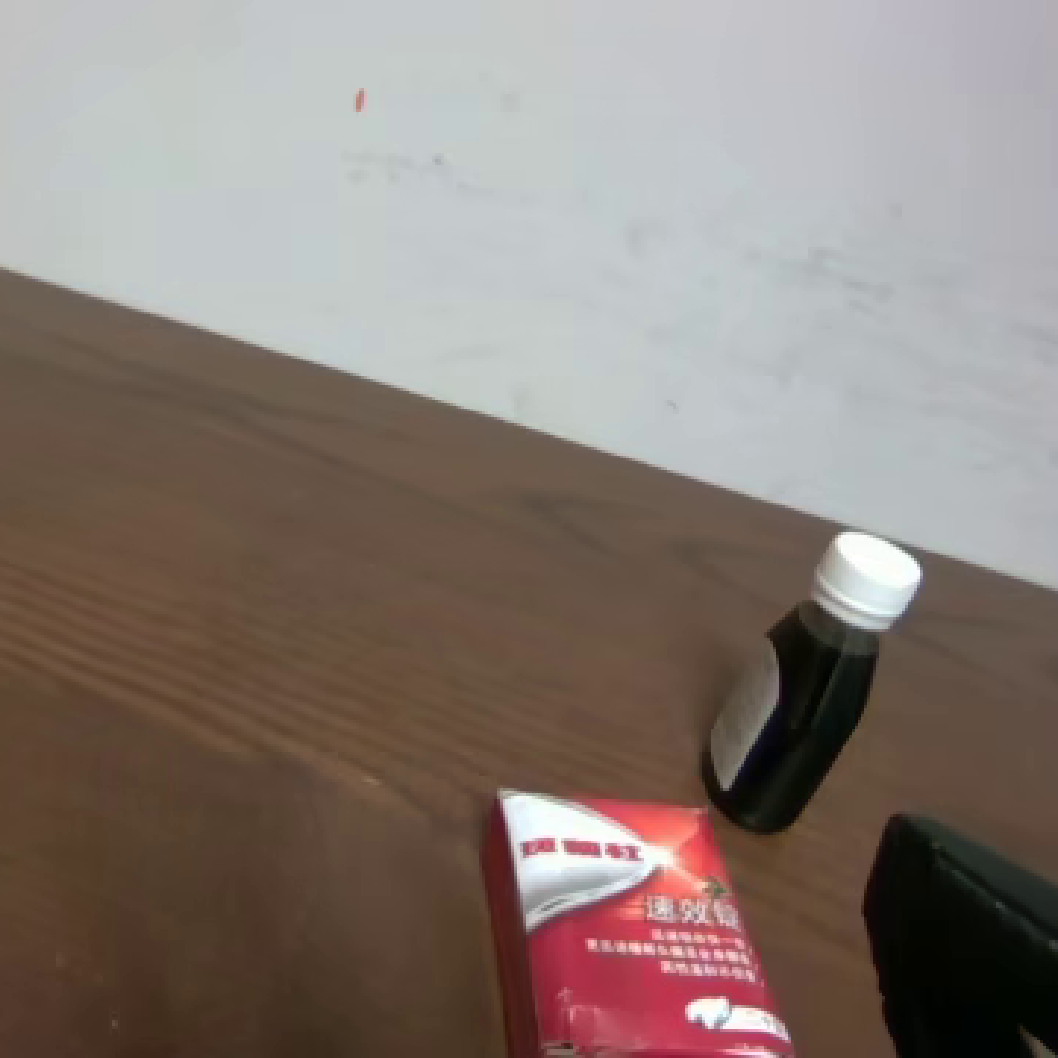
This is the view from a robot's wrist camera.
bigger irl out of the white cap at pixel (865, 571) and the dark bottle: the dark bottle
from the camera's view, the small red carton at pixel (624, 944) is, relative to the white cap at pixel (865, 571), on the left.
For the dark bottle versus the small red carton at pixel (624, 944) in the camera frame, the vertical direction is up.
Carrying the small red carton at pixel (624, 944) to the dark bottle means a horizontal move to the right in the frame.
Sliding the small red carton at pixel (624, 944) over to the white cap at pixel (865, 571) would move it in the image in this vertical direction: up.
